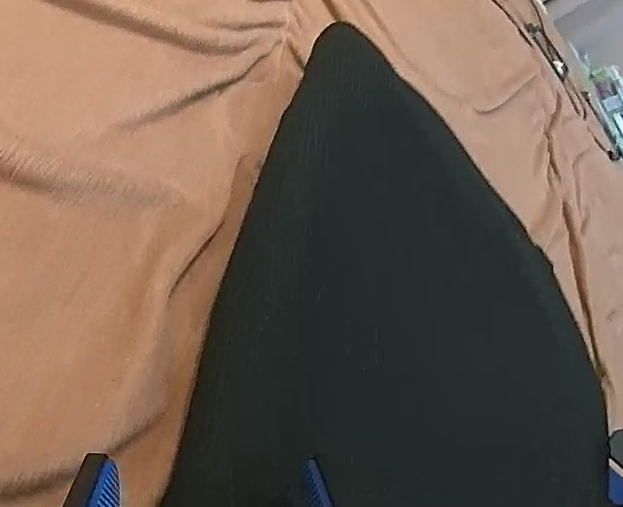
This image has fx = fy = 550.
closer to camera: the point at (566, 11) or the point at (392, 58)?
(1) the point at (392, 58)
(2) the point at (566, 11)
1

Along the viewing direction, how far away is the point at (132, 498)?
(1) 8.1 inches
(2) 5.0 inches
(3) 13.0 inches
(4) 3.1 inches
2

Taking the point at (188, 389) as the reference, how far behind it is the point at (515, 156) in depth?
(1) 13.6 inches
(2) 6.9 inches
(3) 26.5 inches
1

